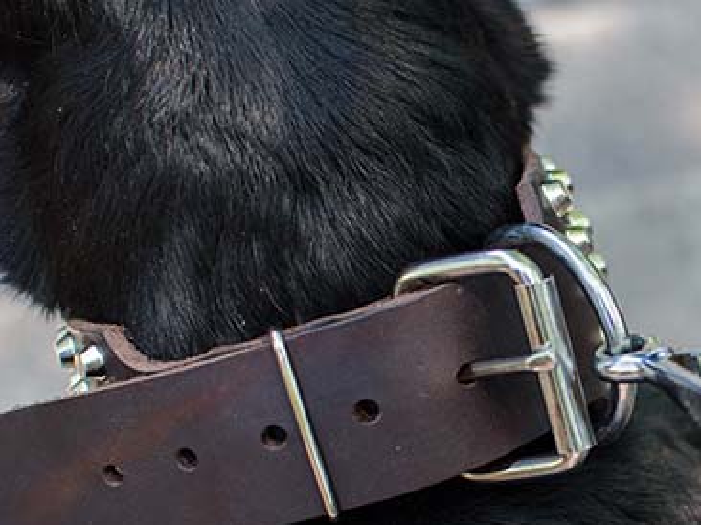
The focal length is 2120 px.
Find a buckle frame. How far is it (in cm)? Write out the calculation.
Pixel: (537, 361)
Edges: (477, 251), (575, 466)
Size in pixels = √((575 − 477)² + (466 − 251)²) = 236 px
True size ≈ 5.3 cm
Depth = focal length × true size ÷ size in pixels = 2120 × 5.3 ÷ 236 = 47.6 cm
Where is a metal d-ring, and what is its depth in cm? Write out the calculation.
Pixel: (596, 303)
Edges: (541, 225), (633, 412)
Size in pixels = √((633 − 541)² + (412 − 225)²) = 208 px
True size ≈ 4.8 cm
Depth = focal length × true size ÷ size in pixels = 2120 × 4.8 ÷ 208 = 48.9 cm
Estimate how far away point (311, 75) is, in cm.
48.8
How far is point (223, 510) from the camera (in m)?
0.486
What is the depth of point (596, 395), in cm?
50.0
